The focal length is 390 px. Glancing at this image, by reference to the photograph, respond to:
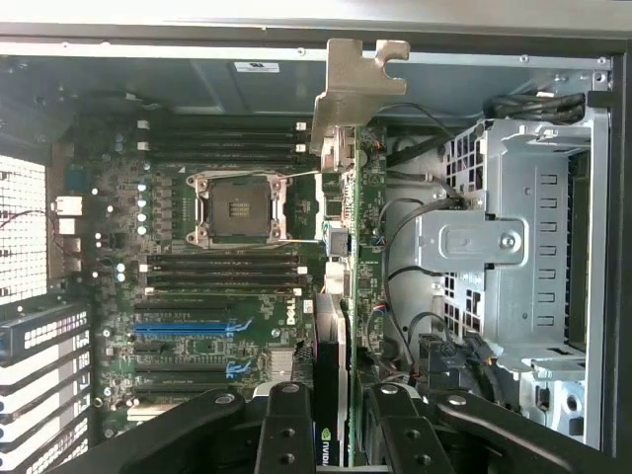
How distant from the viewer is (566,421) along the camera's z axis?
0.281m

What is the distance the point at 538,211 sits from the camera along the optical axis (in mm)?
308

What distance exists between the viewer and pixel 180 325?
378 millimetres

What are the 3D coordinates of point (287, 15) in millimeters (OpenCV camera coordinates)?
(-17, -139, 236)

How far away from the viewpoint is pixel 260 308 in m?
0.383

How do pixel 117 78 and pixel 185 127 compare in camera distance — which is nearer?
pixel 117 78

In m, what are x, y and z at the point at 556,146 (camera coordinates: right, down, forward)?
(0.178, -0.070, 0.284)

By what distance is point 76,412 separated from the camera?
1.152 feet

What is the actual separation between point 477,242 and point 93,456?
29.3 centimetres

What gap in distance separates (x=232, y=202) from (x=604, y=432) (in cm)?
33.6

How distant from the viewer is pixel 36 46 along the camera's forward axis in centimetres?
22.6

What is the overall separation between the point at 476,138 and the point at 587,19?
104mm

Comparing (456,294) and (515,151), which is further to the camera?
(456,294)

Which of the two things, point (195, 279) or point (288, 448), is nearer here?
point (288, 448)

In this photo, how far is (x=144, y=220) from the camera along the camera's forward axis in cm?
37.5

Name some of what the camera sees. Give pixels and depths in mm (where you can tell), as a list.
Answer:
- gpu [346, 227]
- motherboard [228, 297]: 380 mm

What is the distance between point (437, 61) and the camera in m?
0.236

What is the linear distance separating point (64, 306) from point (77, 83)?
0.188 m
